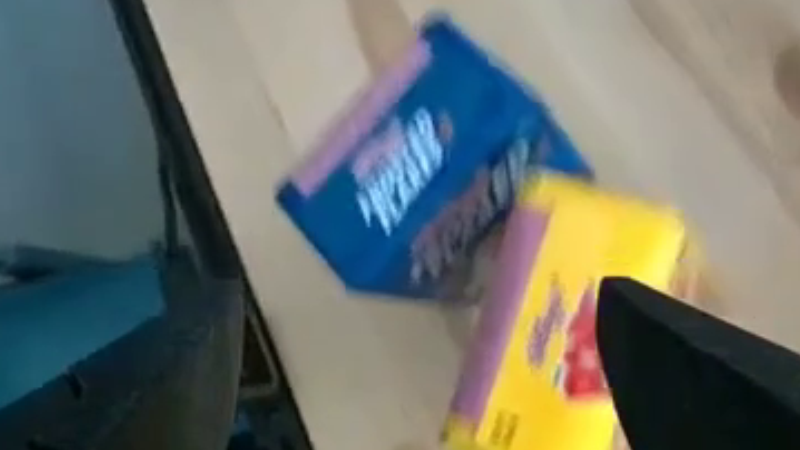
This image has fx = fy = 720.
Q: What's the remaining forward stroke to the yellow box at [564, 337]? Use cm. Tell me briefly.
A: Estimated 4.7 cm.
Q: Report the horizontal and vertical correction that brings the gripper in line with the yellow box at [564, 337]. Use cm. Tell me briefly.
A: I'd say 3.7 cm to the right and 3.6 cm down.
